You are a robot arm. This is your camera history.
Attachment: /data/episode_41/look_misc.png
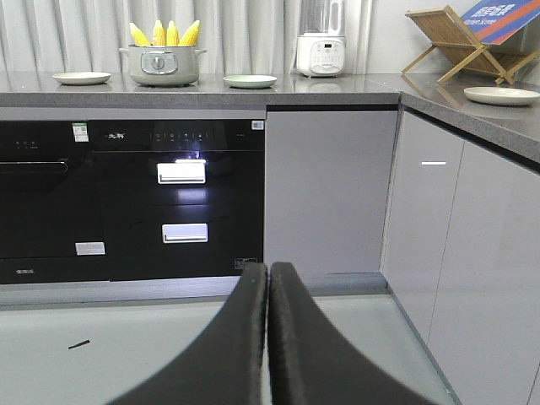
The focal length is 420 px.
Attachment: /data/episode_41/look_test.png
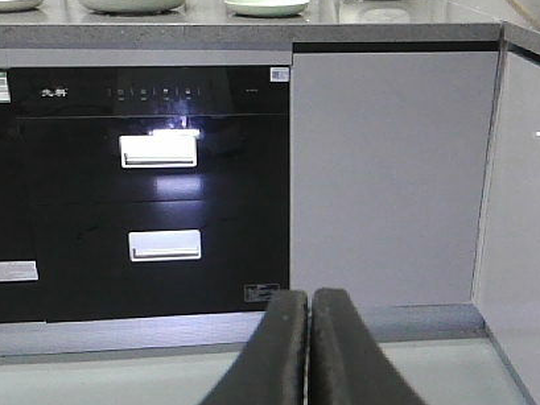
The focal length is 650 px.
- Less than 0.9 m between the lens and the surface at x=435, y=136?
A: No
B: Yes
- A
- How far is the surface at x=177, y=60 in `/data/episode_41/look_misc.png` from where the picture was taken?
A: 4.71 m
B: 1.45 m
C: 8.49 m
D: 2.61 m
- B
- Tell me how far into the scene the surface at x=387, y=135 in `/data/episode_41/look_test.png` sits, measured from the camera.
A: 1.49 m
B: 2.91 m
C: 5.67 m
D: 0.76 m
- A
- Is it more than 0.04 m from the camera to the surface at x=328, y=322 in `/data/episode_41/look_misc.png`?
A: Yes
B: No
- A
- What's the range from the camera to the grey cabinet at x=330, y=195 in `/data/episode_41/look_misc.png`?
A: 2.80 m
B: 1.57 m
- B
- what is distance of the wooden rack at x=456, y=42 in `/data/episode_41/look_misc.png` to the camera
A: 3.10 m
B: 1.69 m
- B
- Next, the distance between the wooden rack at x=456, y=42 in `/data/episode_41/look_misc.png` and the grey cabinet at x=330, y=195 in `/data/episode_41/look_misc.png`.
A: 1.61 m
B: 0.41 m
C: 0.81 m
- C
